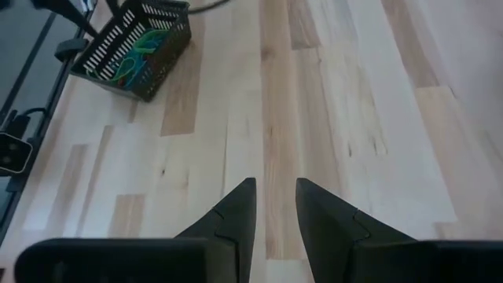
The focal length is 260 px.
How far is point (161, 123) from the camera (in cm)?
33.6
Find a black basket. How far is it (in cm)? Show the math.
Location: (144, 15)
Edge pixels: (107, 23), (172, 66)
Apparent span = sqrt((172 - 107)^2 + (66 - 23)^2) = 78 px
Real span ≈ 11.4 cm
Distance = focal length * real span / apparent span = 260 * 11.4 / 78 = 38.0 cm
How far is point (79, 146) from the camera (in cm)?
34.4
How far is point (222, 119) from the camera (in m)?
0.320
